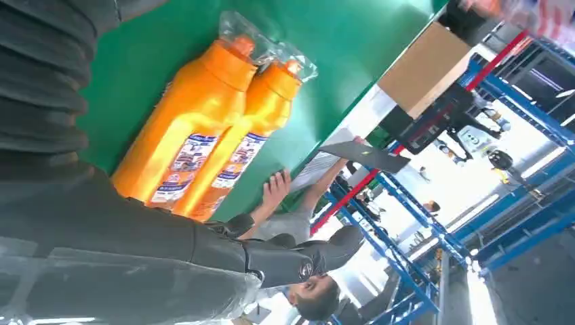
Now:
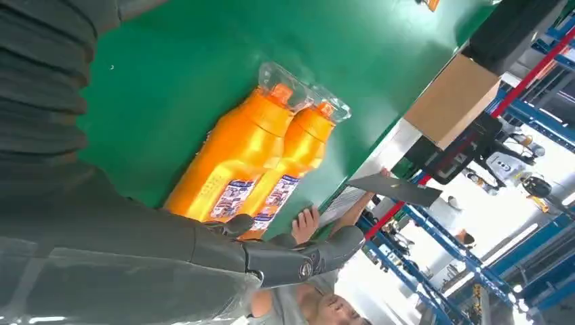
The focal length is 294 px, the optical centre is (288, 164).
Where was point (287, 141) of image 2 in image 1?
[251, 98]
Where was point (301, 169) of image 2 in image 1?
[266, 128]
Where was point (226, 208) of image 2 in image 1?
[186, 162]
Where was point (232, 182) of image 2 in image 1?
[192, 136]
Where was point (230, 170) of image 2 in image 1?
[190, 124]
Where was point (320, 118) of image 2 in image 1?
[286, 76]
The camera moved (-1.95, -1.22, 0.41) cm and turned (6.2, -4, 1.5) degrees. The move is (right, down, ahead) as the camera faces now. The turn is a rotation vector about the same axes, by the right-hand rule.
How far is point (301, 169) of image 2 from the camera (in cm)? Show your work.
Match in image 1: (266, 128)
Lens distortion: small
With the camera's turn undone = (266, 128) rotated by (-6.2, 4, -1.5) degrees = (286, 160)
Parallax in x = 286 - 301 = -15 px
Pixels from centre = 286 - 288 = -2 px
Depth = (focal length × move right - pixels from centre × move ahead) / parallax = (294 × (-1.95) - (-2) × 0.41) / (-15) = (-573.3 - (-0.82)) / (-15) = -572.48 / (-15) = 38.2 cm
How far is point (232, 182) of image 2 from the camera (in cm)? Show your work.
Match in image 1: (192, 136)
Lens distortion: small
With the camera's turn undone = (192, 136) rotated by (-6.2, 4, -1.5) degrees = (214, 170)
Parallax in x = 214 - 232 = -18 px
Pixels from centre = 214 - 288 = -74 px
Depth = (focal length × move right - pixels from centre × move ahead) / parallax = (294 × (-1.95) - (-74) × 0.41) / (-18) = (-573.3 - (-30.34)) / (-18) = -542.96 / (-18) = 30.2 cm
